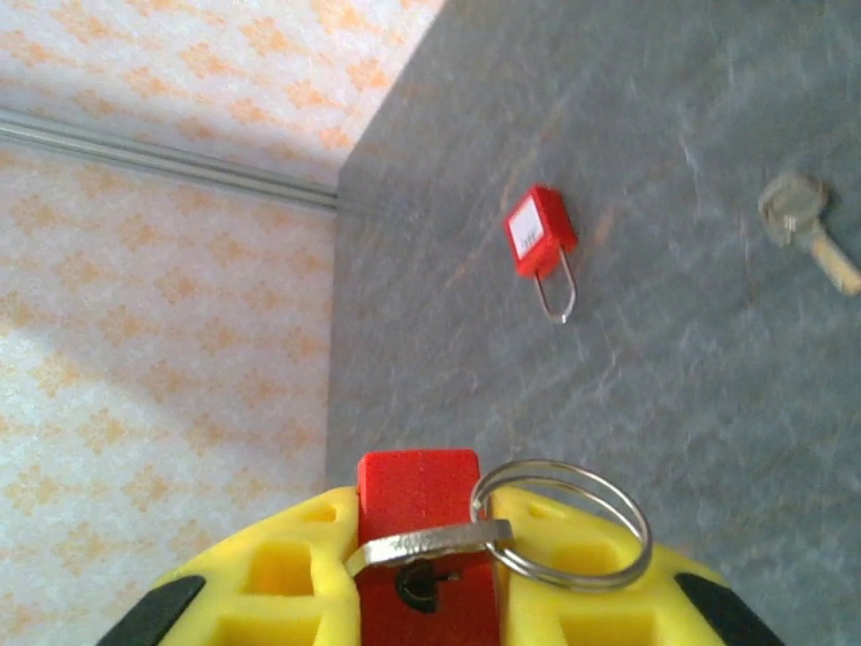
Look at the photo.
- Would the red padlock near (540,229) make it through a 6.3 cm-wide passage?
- Yes
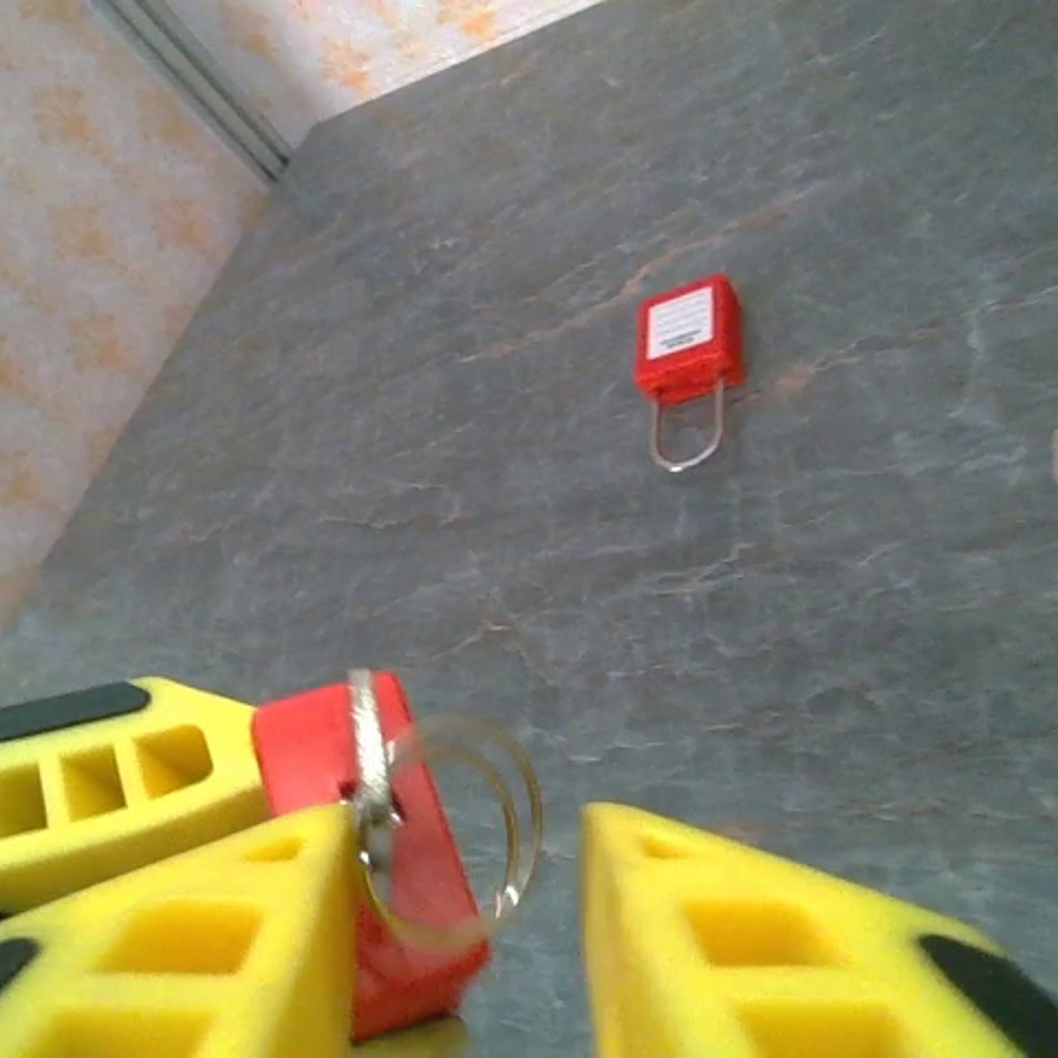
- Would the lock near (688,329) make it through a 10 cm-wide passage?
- Yes
